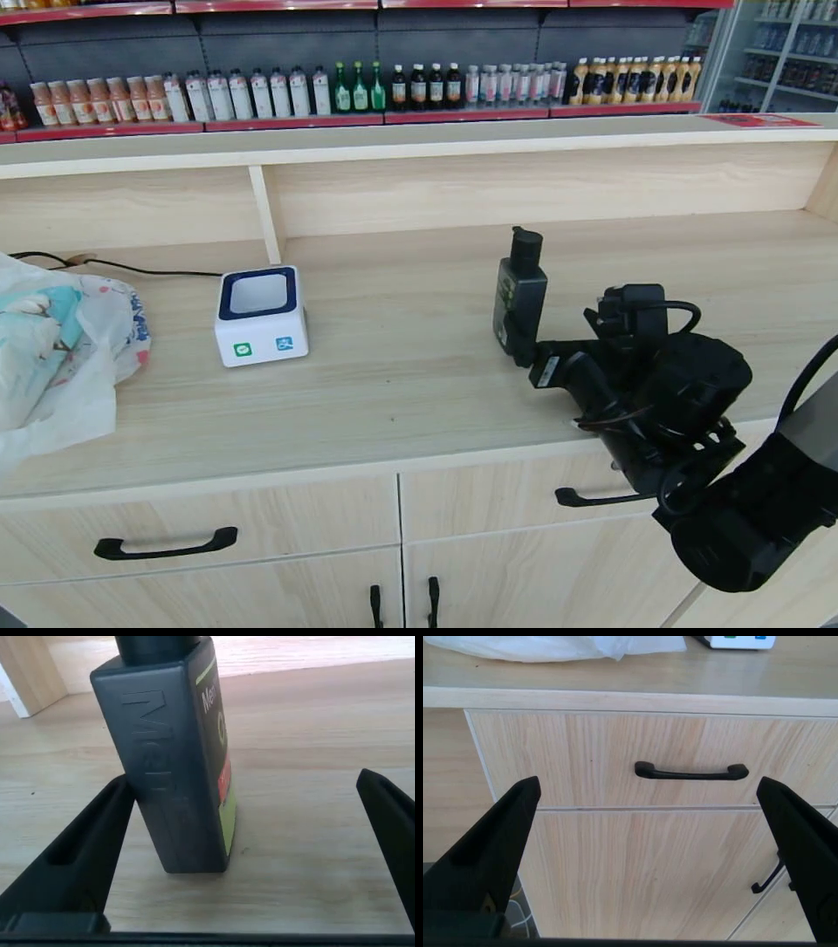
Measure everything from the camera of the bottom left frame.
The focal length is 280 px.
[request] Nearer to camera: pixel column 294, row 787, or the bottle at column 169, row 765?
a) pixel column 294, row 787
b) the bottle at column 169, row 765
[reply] b
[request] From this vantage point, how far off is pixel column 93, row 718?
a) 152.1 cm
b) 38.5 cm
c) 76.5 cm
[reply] b
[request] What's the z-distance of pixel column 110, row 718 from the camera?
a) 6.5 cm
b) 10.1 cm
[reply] b
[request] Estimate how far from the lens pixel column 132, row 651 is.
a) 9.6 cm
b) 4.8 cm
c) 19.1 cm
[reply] a
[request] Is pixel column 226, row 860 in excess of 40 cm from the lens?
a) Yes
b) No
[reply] b
